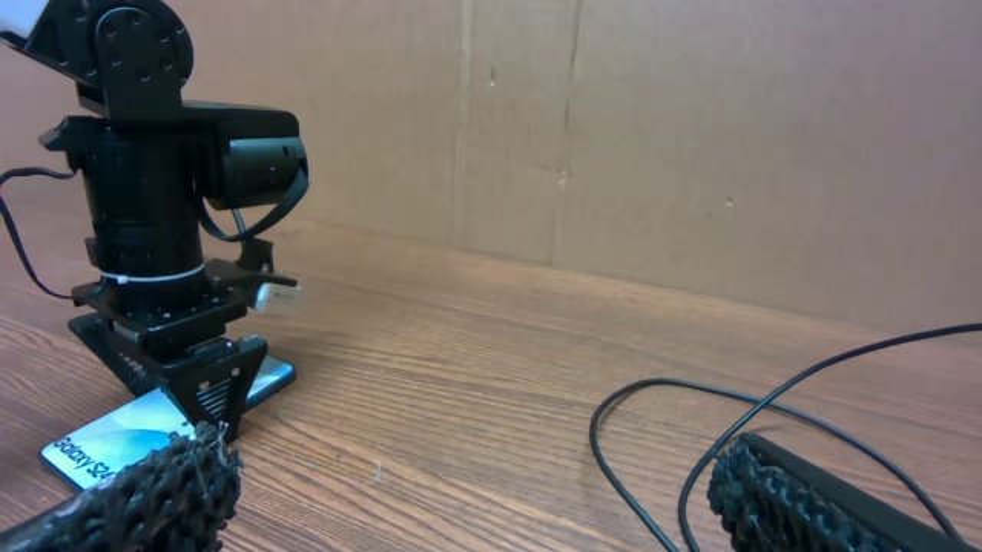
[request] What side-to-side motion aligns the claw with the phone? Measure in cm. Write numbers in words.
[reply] twenty-five centimetres left
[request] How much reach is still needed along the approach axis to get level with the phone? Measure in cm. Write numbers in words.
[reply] seventeen centimetres
